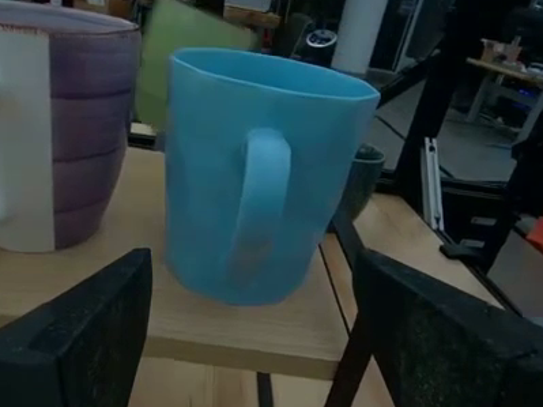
In the actual world, the white panel seen at (22, 119) is how far from the blue mug seen at (257, 170)?
Answer:
roughly 9.1 cm
Say whether the spot at (149, 207) sits closer to the lens than the white panel seen at (22, 119) does.
Answer:
no
Distance of the spot at (91, 21) relative to the spot at (131, 30)?
Answer:
roughly 4.7 cm
